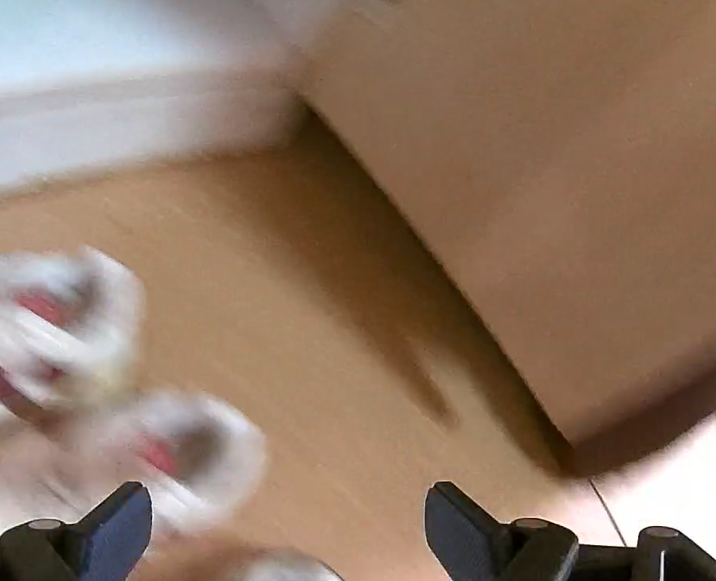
> What's the straight distance from the surface at (254,223) over to the surface at (82,315)?
Estimated: 177 millimeters.
> Between the surface at (254,223) and the surface at (593,366), which is further from where the shot was taken?
The surface at (254,223) lies farther out.
> Which object has the greater depth, the surface at (522,166) or the surface at (82,315)?
The surface at (522,166) is further away.
> Given the surface at (448,198) and the surface at (612,87), return the one farther from the camera.
The surface at (448,198) is the farther one.
> Is the surface at (580,356) nearer than 500 millimeters to the camera or not? Return a boolean.
true
> how far the surface at (580,356) from the surface at (612,87)
They're about 146 millimeters apart.
